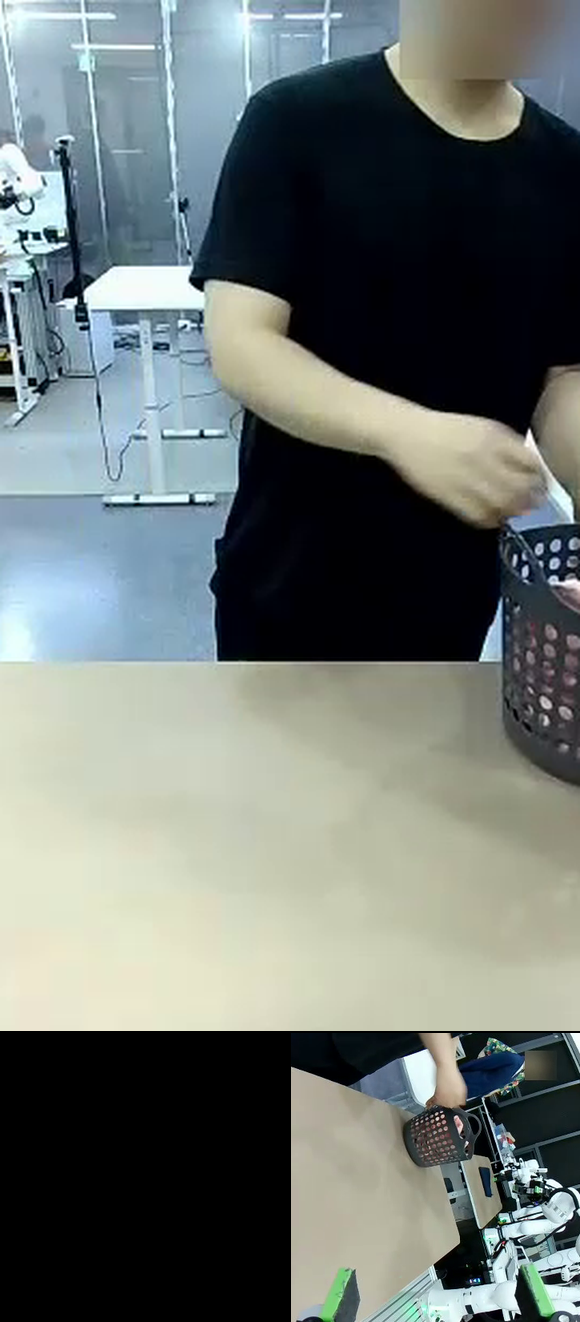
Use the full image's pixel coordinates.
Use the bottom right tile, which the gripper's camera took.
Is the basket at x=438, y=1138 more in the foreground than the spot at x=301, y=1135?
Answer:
no
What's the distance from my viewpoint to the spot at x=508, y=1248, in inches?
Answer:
104
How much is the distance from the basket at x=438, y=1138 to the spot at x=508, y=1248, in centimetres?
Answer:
198
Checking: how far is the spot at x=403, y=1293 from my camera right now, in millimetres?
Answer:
996
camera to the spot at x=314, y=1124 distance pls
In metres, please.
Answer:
0.62
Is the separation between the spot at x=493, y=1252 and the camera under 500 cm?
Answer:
yes
